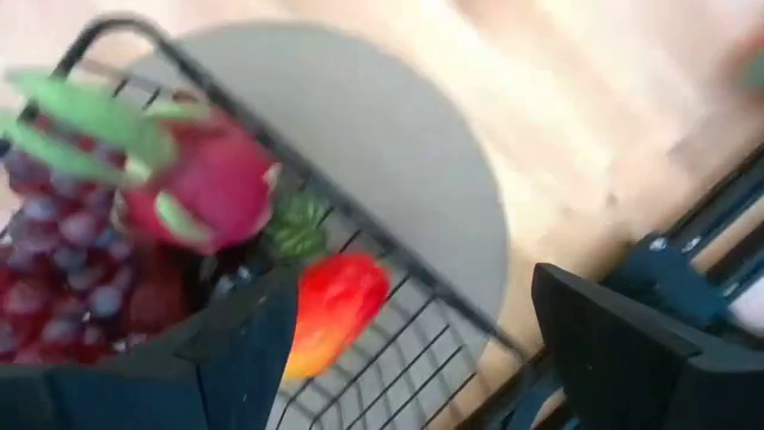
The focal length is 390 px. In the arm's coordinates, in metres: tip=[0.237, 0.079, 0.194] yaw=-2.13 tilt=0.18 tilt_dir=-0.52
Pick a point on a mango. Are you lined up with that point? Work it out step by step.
Mango: at (327, 307)
Going straight down, the gripper lands at: (395, 191)
Gap right in the picture ≈ -0.048 m
Gap up in the picture ≈ -0.074 m
Picture right, in the arm's axes = (cos(yaw), sin(yaw)) = (cos(-2.13), sin(-2.13)) = (-0.531, -0.848)
Picture up, in the arm's axes = (-sin(yaw), cos(yaw)) = (0.848, -0.531)
Move = gap right × picture right + gap up × picture up = -0.048 × (-0.531, -0.848) + (-0.074) × (0.848, -0.531) = (-0.037, 0.080) m
Goal = tip + move = (0.237, 0.079) + (-0.037, 0.080) = (0.200, 0.159) m
Distance to move = √((-0.037)² + 0.080²) = 0.088 m
Lined up (within 0.02 m)? 0.088 ≥ 0.02, so no
